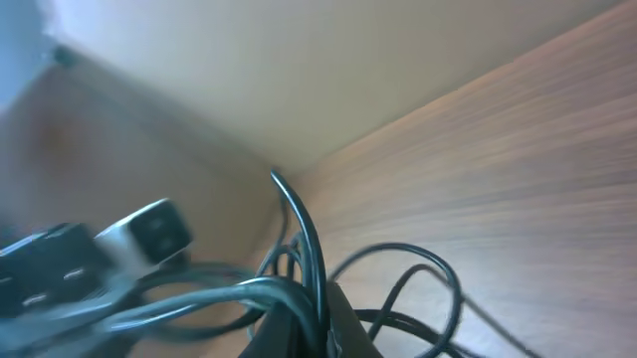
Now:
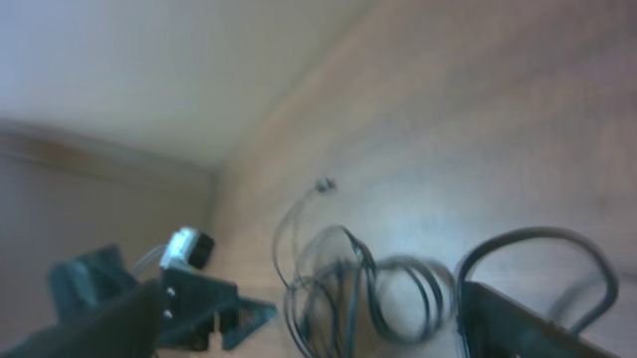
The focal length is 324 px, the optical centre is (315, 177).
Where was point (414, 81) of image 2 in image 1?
[592, 126]
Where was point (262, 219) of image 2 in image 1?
[334, 233]
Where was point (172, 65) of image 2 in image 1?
[295, 56]
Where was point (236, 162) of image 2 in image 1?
[316, 170]
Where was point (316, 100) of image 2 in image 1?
[433, 127]
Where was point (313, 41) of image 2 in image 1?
[449, 65]
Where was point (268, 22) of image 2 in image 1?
[410, 34]
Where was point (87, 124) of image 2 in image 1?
[194, 94]
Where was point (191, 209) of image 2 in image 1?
[256, 202]
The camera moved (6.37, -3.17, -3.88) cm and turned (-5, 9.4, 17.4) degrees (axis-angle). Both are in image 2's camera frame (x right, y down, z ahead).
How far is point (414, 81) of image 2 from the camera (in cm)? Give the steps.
In image 1: (592, 126)
Lens distortion: small
Without the rotation = (592, 126) rotated by (5, -9.4, -17.4) degrees = (489, 37)
Shift in x = 489 − 414 = 75 px
Pixels from centre = 489 − 315 = 174 px
Depth = (focal length × move right − pixels from centre × move ahead) / shift = (324 × 6.37 − 174 × (-3.88)) / 75 = (2063.88 − (-675.12)) / 75 = 2739 / 75 = 36.5 cm
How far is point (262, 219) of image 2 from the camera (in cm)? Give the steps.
In image 1: (334, 233)
Lens distortion: small
Without the rotation = (334, 233) rotated by (5, -9.4, -17.4) degrees = (293, 204)
Shift in x = 293 − 262 = 31 px
Pixels from centre = 293 − 315 = -22 px
Depth = (focal length × move right − pixels from centre × move ahead) / shift = (324 × 6.37 − (-22) × (-3.88)) / 31 = (2063.88 − 85.36) / 31 = 1978.52 / 31 = 63.8 cm
